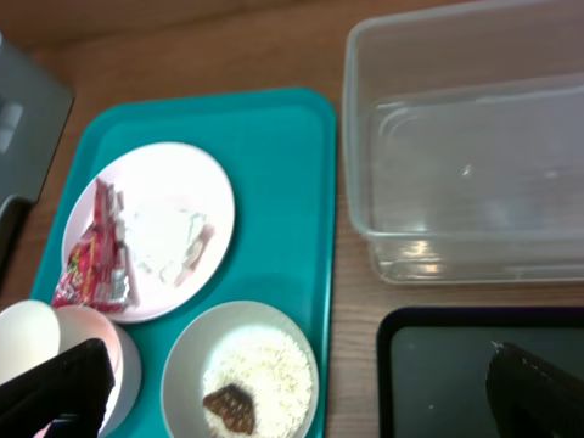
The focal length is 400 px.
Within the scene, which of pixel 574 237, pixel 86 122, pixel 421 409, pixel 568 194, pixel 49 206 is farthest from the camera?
pixel 86 122

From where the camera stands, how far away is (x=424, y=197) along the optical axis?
0.354 meters

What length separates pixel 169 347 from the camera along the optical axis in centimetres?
35.9

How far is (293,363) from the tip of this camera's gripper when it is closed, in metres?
0.232

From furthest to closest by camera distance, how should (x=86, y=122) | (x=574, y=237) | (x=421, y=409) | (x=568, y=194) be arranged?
(x=86, y=122), (x=568, y=194), (x=421, y=409), (x=574, y=237)

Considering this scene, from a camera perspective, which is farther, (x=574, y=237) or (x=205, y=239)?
(x=205, y=239)

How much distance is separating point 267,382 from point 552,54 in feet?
1.202

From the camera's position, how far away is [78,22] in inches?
21.13

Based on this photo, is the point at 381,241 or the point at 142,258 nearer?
the point at 381,241

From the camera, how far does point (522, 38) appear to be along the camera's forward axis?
0.319 m

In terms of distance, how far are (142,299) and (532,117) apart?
40.1cm

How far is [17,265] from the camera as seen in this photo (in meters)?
0.438

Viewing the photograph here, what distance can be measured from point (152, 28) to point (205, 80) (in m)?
0.139

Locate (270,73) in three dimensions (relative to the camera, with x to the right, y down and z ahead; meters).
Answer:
(-0.025, -0.170, 0.459)

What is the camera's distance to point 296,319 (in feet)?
1.123

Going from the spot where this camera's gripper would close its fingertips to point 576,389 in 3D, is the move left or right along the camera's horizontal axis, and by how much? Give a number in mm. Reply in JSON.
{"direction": "right", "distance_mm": 48}

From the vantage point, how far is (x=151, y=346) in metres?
0.364

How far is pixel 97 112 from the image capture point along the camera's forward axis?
19.71 inches

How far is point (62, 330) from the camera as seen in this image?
29.3 centimetres

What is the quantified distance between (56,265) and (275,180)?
0.249 m

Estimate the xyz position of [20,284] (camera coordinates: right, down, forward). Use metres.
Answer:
(-0.295, 0.071, 0.428)

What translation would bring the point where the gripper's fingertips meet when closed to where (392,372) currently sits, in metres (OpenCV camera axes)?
(0.078, 0.086, 0.213)

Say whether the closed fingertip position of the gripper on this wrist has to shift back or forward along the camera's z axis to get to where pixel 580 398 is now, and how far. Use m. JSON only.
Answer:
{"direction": "back", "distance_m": 0.030}

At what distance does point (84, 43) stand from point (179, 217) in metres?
0.355

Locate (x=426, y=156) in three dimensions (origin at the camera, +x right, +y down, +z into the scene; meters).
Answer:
(0.127, -0.059, 0.369)

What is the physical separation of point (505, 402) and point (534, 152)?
1.069ft
